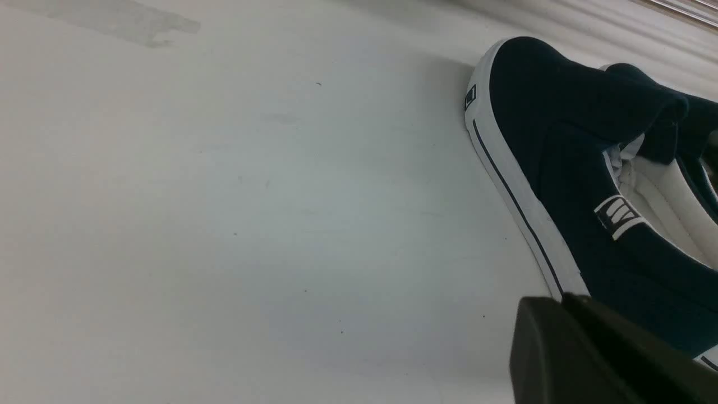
- Depth estimate for the surface at (616, 196), please. Answer in centimeters.
= 25.9
- Is the surface at (446, 166) in front of the surface at (414, 228), as seen from the camera?
= nope
- How far apart, point to point, are the surface at (446, 166) and the surface at (443, 85), in centimeters?
= 9.4
- Straight-line distance, the surface at (616, 196) to the surface at (300, 238), in centimeters?
= 16.1
- Is the surface at (443, 85) more remote from the camera than the surface at (300, 238)?
= yep
- Less than 80 centimeters between the lens and the surface at (635, 170)?
= yep
- Give me the range from the camera to the surface at (317, 322). Answer in centimeters.
= 21.5
